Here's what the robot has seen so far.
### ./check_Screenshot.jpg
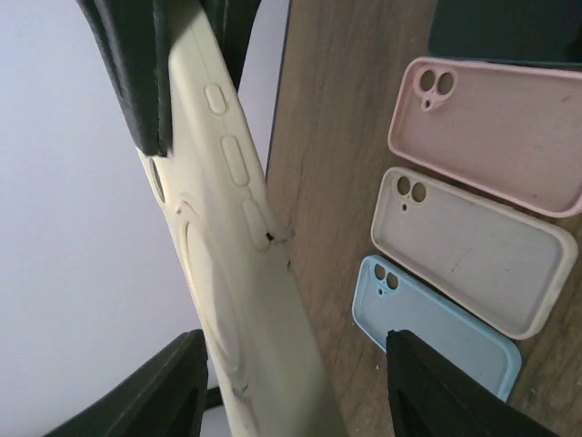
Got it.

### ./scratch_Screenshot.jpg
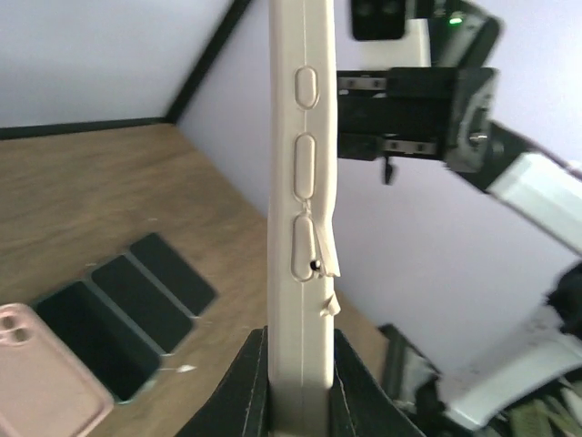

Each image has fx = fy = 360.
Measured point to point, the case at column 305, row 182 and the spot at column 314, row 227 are 0.8 cm apart.
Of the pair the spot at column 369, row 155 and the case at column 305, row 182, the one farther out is the spot at column 369, row 155.
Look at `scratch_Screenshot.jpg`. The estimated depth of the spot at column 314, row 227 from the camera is 6.6 cm.
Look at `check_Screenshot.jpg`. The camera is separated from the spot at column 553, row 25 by 19.5 cm.
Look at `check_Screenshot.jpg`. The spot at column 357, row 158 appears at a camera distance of 35.4 cm.
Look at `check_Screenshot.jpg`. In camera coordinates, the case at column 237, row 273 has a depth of 7.4 cm.
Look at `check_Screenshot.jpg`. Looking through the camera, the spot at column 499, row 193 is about 22.6 cm away.
